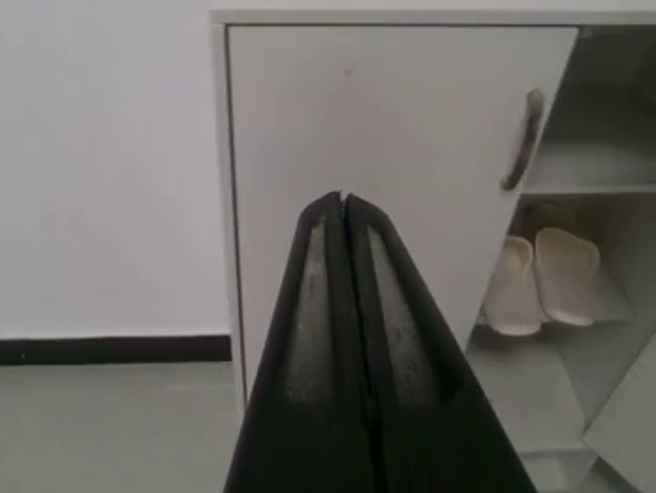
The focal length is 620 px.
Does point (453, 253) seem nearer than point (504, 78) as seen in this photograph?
No

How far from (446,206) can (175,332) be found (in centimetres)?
62.1

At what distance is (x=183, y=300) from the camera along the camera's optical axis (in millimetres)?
947

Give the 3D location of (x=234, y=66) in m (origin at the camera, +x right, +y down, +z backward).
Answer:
(-0.062, -0.117, -0.396)

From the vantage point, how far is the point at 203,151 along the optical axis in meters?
0.76

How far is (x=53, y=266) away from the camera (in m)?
0.88

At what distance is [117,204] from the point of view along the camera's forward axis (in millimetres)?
808

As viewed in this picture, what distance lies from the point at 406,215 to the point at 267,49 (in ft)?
0.61

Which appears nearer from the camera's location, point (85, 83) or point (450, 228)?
point (450, 228)

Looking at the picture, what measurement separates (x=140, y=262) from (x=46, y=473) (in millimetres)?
350

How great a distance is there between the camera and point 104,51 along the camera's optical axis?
0.66 meters

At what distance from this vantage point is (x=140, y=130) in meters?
0.73

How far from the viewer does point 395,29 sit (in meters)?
0.40

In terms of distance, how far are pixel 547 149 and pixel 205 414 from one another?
656mm

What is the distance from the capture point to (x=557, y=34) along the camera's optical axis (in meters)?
0.42

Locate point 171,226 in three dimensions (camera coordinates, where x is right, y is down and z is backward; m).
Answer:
(-0.218, -0.028, -0.843)

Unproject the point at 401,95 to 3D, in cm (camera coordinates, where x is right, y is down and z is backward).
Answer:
(5.0, -10.6, -43.3)

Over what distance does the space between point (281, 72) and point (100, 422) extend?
75.6 cm

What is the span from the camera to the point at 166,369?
40.62 inches

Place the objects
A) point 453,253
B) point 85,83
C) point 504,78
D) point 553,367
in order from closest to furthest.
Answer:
point 504,78 < point 453,253 < point 85,83 < point 553,367

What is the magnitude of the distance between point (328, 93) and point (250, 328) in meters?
0.25

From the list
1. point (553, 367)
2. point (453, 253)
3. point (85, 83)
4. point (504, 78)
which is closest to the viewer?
point (504, 78)

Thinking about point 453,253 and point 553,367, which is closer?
point 453,253
